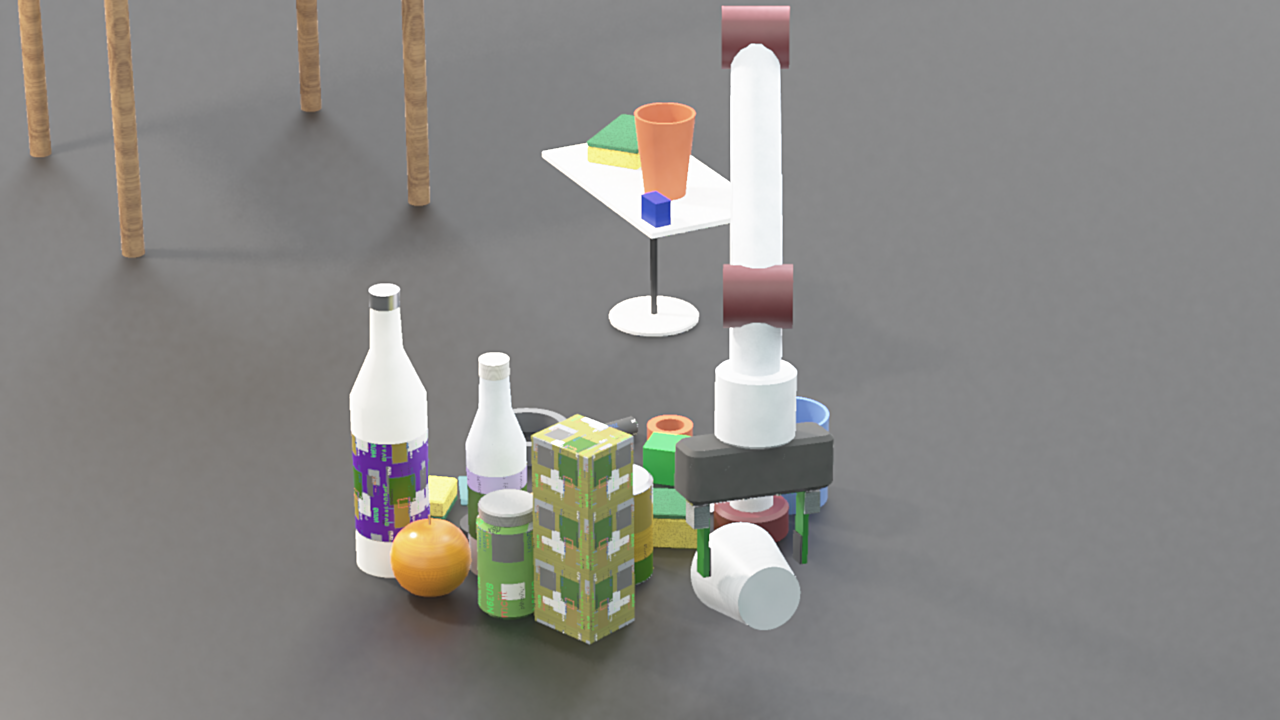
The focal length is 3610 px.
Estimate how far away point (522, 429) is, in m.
3.968
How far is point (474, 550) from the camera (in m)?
3.654
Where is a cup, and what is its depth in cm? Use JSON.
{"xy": [665, 147], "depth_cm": 407.7}
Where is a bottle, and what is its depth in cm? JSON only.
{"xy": [387, 438], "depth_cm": 359.4}
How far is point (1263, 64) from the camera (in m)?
5.039
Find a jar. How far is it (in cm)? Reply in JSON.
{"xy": [506, 554], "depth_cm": 354.0}
